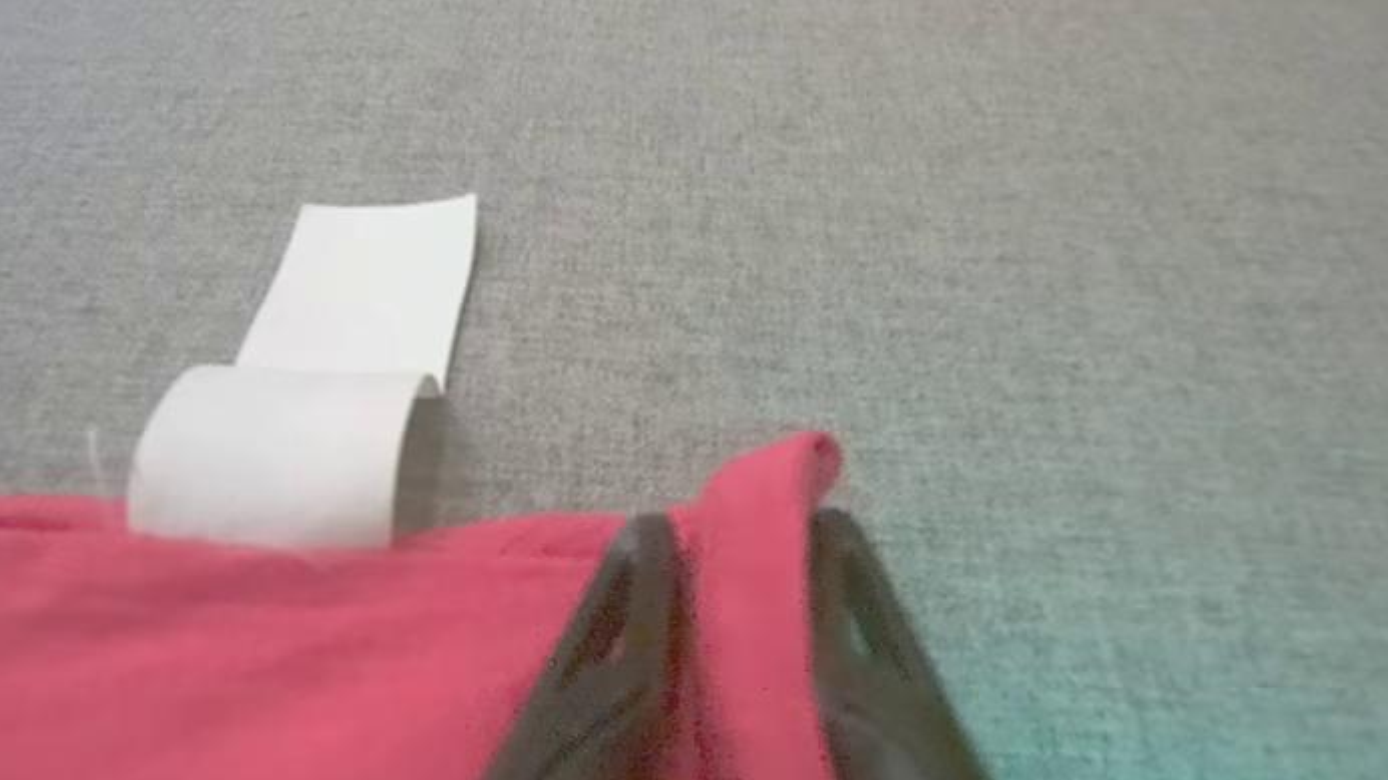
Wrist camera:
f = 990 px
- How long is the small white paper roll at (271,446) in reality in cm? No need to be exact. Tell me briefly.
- Best guess, 3 centimetres.
